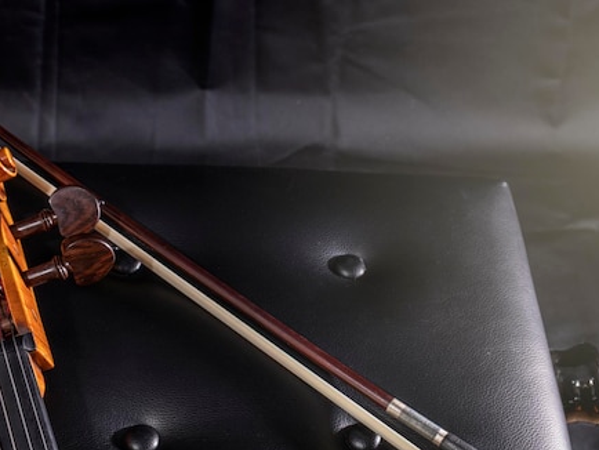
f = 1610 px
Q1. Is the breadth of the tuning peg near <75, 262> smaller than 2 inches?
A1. Yes

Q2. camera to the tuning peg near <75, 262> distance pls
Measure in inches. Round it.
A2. Estimated at 40 inches.

